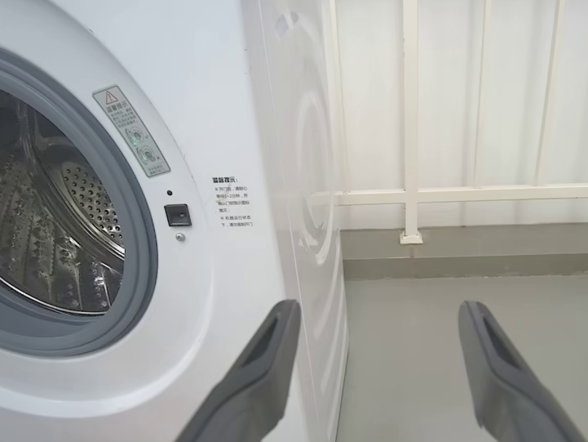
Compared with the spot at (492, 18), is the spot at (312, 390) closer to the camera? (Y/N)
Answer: Y
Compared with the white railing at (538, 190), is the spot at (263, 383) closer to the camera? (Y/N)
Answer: Y
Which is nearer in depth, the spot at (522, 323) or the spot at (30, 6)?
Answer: the spot at (30, 6)
